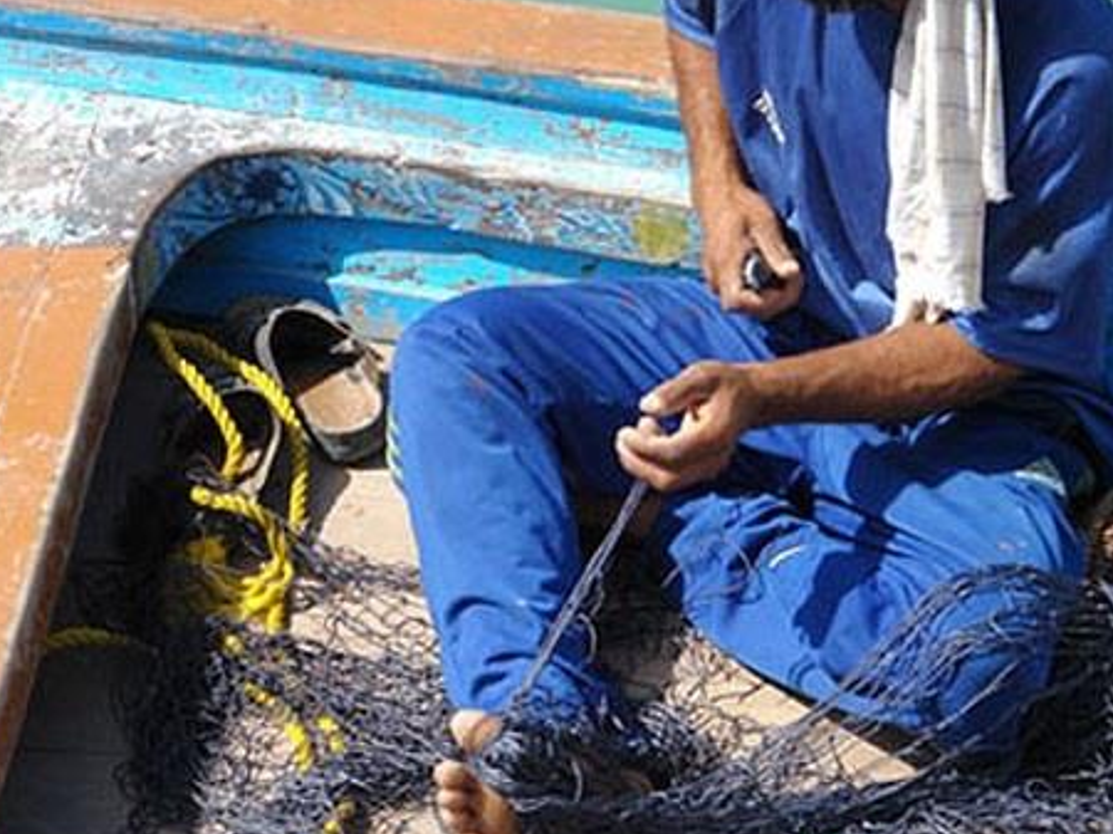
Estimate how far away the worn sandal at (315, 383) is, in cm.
401.2
